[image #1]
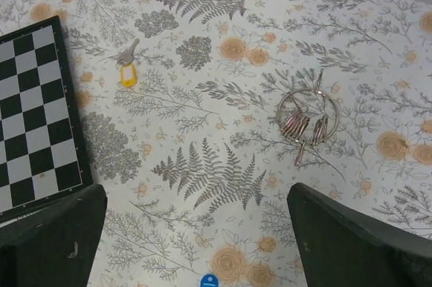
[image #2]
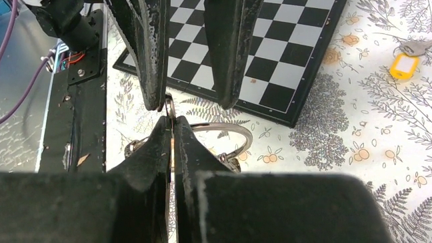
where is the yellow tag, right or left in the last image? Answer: Right.
